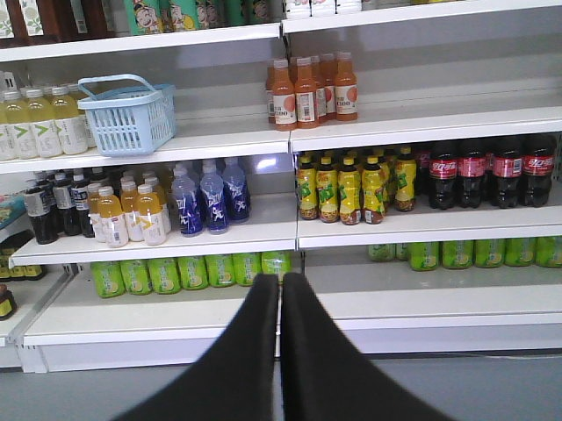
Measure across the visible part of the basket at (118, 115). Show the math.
Real size ≈ 25.9 cm
Opposite edges: (86, 117), (174, 113)
Apparent size = sqrt((174 - 86)^2 + (117 - 113)^2) = 88 px
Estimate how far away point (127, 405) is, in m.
1.299
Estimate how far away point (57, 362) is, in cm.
144.9
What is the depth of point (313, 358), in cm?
7.6
